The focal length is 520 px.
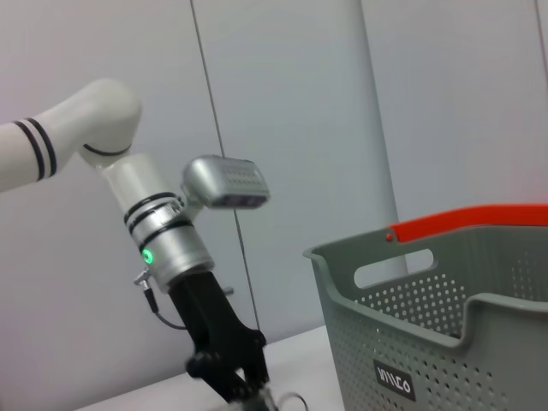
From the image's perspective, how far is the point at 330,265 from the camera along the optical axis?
0.59 metres

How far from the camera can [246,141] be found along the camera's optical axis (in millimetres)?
882

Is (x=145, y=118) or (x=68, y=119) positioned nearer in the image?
(x=68, y=119)

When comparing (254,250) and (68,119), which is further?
(254,250)

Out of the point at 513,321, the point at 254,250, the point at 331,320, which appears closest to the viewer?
the point at 513,321

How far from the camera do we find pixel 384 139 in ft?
3.14

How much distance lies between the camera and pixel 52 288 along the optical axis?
2.601 ft

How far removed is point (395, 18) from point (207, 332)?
1.883 ft

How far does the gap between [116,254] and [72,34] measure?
1.121 ft

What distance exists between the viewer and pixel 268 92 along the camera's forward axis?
34.99 inches

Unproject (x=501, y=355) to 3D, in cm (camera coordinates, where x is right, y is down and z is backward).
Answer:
(12.8, 8.6, -30.3)

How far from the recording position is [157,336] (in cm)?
85.0

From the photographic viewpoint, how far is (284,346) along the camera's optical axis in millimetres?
861

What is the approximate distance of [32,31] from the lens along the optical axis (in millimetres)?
772

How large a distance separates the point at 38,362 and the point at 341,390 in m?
0.49

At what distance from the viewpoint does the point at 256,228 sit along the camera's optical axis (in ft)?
2.94

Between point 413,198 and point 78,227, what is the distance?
54.3 centimetres

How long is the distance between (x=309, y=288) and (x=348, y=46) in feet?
1.44

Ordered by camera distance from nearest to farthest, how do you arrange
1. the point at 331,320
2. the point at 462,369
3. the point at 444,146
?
the point at 462,369
the point at 331,320
the point at 444,146

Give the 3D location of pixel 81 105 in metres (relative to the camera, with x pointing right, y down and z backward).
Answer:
(-0.215, -0.110, -0.569)

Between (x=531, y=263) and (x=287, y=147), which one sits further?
(x=287, y=147)

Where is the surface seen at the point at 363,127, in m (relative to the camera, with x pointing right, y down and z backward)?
(0.153, -0.145, -0.945)

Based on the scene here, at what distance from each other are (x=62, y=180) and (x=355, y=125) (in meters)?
0.50
